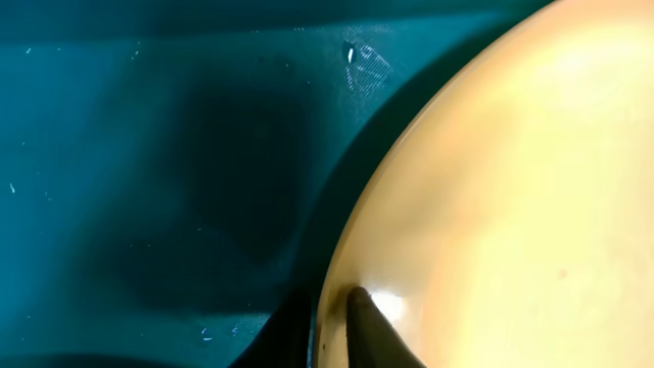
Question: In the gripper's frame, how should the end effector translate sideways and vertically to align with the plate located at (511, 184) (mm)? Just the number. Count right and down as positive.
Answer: 56, -29

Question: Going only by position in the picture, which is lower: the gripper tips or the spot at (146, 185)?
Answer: the gripper tips

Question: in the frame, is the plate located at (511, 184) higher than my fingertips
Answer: yes

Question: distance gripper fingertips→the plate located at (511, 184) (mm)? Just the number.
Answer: 65

